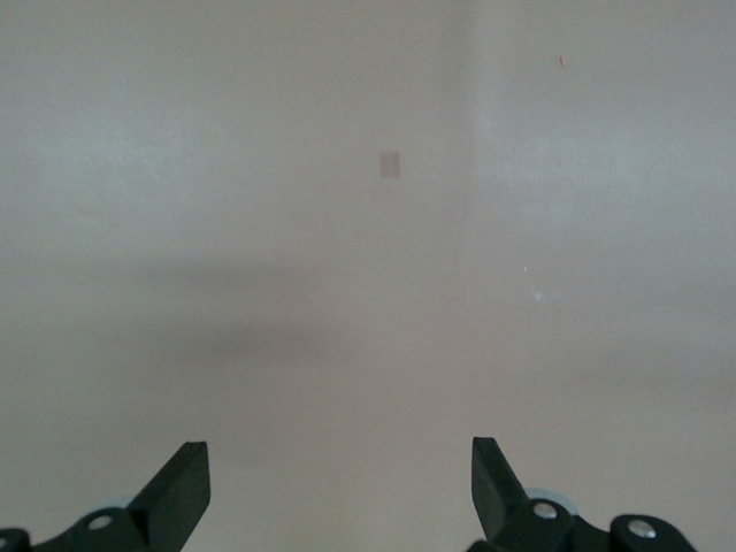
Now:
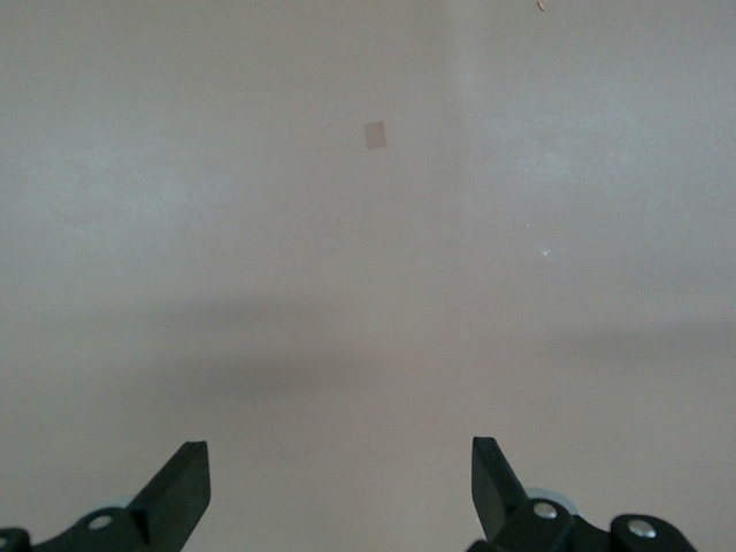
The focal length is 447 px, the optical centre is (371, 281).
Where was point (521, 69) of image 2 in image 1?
[537, 119]
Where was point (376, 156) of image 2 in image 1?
[388, 185]
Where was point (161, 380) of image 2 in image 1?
[155, 373]
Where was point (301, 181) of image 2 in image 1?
[313, 200]
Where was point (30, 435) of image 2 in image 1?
[21, 411]
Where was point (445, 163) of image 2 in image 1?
[454, 200]
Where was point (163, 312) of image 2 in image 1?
[165, 309]
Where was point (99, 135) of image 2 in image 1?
[120, 131]
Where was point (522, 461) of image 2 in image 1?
hidden
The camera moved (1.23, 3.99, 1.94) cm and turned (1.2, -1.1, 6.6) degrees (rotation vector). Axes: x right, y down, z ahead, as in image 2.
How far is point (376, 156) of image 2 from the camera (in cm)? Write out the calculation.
In image 1: (388, 185)
Lens distortion: small
With the camera's turn undone = (388, 185) rotated by (-1.2, 1.1, -6.6) degrees = (386, 193)
Disparity in y = 193 − 156 = 37 px
Pixels from centre = 193 − 281 = -88 px
Depth = (focal length × move down − pixels from centre × move ahead) / disparity = (447 × 3.99 − (-88) × 1.94) / 37 = (1783.53 − (-170.72)) / 37 = 1954.25 / 37 = 52.8 cm
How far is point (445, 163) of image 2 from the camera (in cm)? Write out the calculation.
In image 1: (454, 200)
Lens distortion: small
With the camera's turn undone = (454, 200) rotated by (-1.2, 1.1, -6.6) degrees = (453, 200)
Disparity in y = 200 − 163 = 37 px
Pixels from centre = 200 − 281 = -81 px
Depth = (focal length × move down − pixels from centre × move ahead) / disparity = (447 × 3.99 − (-81) × 1.94) / 37 = (1783.53 − (-157.14)) / 37 = 1940.67 / 37 = 52.5 cm
